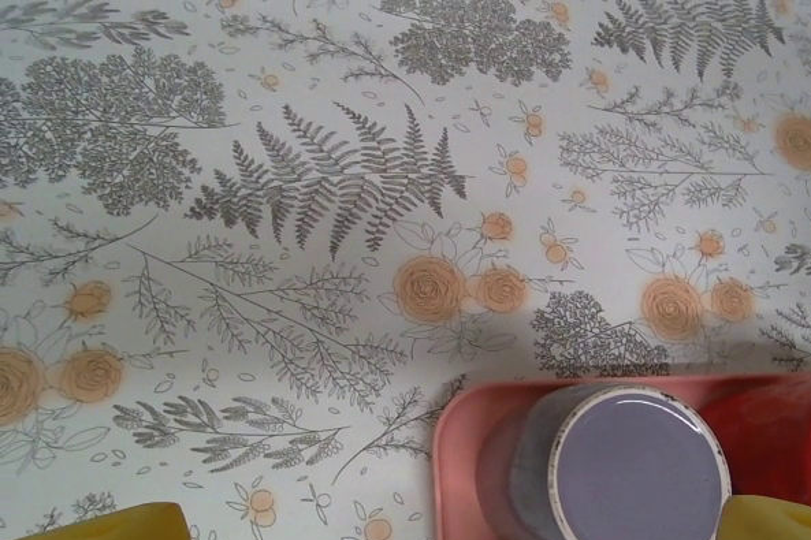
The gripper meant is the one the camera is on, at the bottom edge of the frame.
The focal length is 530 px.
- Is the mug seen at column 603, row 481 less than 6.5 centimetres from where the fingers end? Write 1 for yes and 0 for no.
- 0
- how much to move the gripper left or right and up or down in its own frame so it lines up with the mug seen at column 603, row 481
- right by 5.7 centimetres / down by 6.4 centimetres
